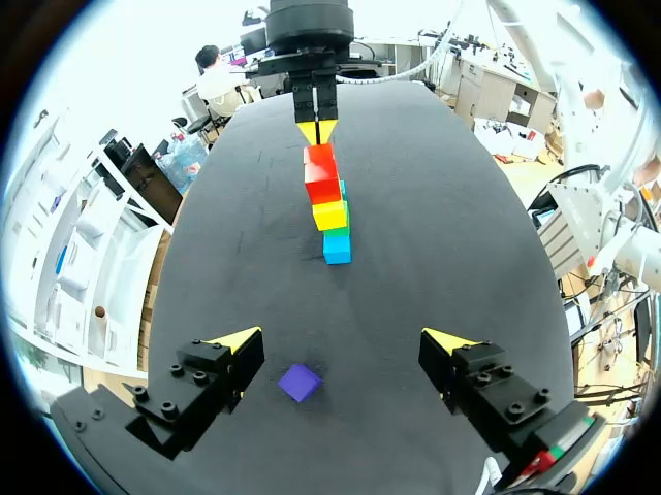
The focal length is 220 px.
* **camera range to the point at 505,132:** 132.0 cm
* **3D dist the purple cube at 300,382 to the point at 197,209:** 37.5 cm
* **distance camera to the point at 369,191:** 33.2 cm
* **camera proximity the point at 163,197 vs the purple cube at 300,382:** the purple cube at 300,382
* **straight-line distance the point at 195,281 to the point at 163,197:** 169.4 cm
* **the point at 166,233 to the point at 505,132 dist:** 309.9 cm
